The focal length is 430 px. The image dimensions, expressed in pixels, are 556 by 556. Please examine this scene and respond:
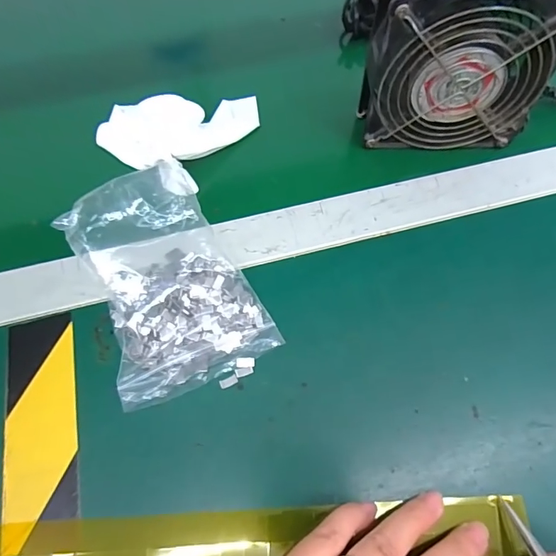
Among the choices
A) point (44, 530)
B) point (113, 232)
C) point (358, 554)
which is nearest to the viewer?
point (358, 554)

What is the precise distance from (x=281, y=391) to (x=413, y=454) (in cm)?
8.1

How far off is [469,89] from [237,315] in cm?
23.0

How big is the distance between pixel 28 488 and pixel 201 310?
0.434 ft

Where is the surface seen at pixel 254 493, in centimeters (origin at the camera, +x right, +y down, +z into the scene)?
(-1.3, 11.5, 22.9)

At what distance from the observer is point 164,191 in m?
0.28

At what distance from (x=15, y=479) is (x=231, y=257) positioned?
176 mm

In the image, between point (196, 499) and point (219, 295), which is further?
point (219, 295)

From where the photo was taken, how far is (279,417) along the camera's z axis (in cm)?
24.7

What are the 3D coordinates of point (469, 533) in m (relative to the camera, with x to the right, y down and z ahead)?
(0.094, 0.125, 0.211)

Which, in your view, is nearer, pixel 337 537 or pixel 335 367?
pixel 337 537

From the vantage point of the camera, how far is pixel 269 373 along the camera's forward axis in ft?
0.85

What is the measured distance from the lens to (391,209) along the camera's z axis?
1.033 ft

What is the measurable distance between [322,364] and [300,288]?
53mm

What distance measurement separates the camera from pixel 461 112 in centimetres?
32.3

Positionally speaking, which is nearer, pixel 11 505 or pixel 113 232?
pixel 11 505

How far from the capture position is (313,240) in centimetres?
30.3

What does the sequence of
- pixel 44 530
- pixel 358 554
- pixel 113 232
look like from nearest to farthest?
pixel 358 554, pixel 44 530, pixel 113 232

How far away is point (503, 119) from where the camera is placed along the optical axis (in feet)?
1.07

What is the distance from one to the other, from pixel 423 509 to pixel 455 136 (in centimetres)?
27.1

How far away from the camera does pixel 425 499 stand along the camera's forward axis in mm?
219

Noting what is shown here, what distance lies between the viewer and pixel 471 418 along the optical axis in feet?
0.81

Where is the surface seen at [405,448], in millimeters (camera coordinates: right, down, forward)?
(71, 95, 241)
